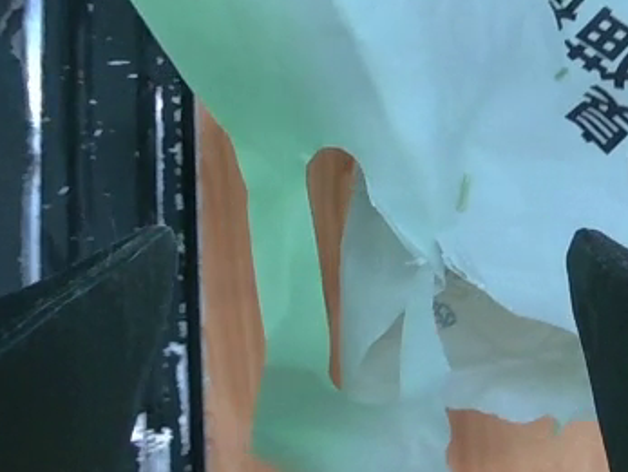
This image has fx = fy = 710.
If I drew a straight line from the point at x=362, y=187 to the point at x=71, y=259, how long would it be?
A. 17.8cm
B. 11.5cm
A
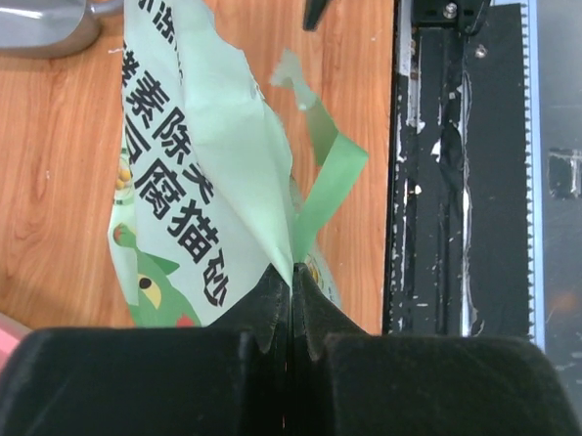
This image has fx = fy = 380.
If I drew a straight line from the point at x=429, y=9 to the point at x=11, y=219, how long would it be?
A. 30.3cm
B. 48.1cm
B
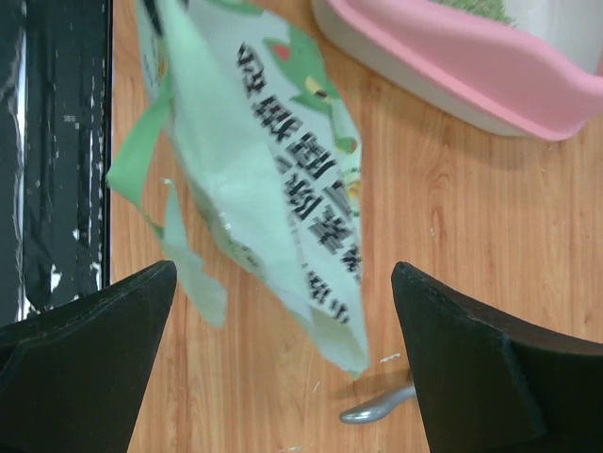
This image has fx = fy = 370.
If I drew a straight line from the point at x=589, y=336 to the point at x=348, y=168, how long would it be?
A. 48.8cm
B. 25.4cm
A
